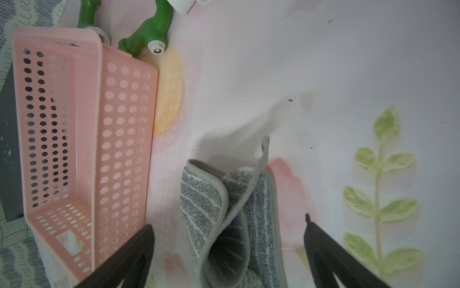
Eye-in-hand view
Question: Would a rightward swipe starting at the green tap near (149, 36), as seen by the camera, head toward the printed leaf sprig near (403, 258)?
Answer: yes

Question: If the arm slides the printed leaf sprig to the right in the image, does that move it toward or away from the green tap?
Answer: away from

Question: After exchanging the positions of the printed leaf sprig and the green fitting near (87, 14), would the camera see the green fitting as the more distant of the two?
Answer: no

Question: If you covered the half of the photo that does show the green fitting, which half would stay visible, right or left?
Answer: right

Question: Suppose the green fitting and the printed leaf sprig were aligned directly in front of the lens, one behind the other. Which would be hidden, the printed leaf sprig or the green fitting?
Answer: the green fitting

